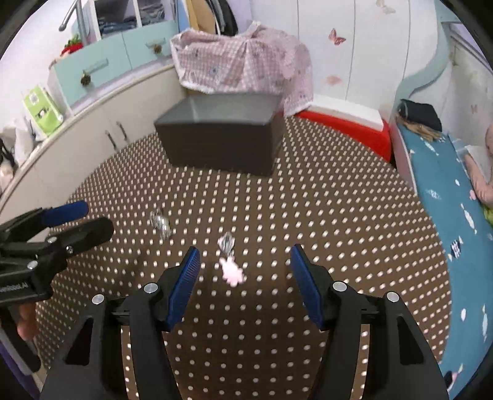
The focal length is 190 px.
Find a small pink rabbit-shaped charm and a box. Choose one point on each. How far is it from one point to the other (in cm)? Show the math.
Small pink rabbit-shaped charm: at (231, 272), depth ≈ 14.9 cm
Box: at (235, 132), depth ≈ 18.0 cm
Difference in the image plane ≈ 12.7 cm
Depth difference = 18.0 - 14.9 = 3.1 cm
Total distance = sqrt(difference in the image plane^2 + depth difference^2) = sqrt(12.7^2 + 3.1^2) = 13.1 cm
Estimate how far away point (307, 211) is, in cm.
18.0
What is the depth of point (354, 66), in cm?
90.9
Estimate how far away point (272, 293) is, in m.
0.135
